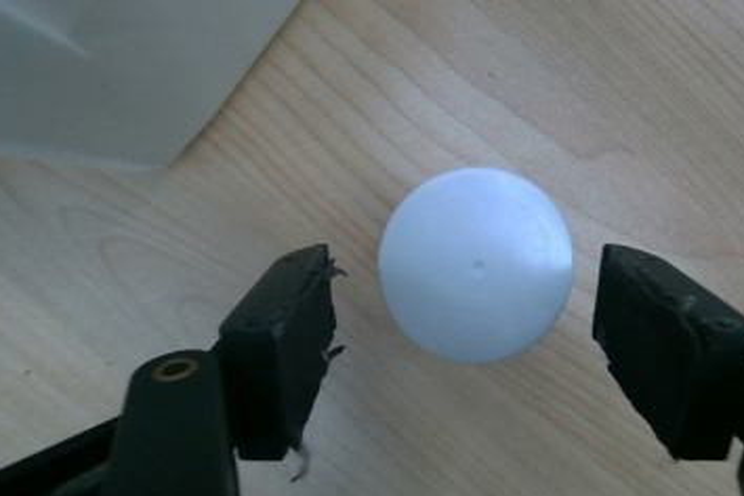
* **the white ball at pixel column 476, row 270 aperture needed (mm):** 38
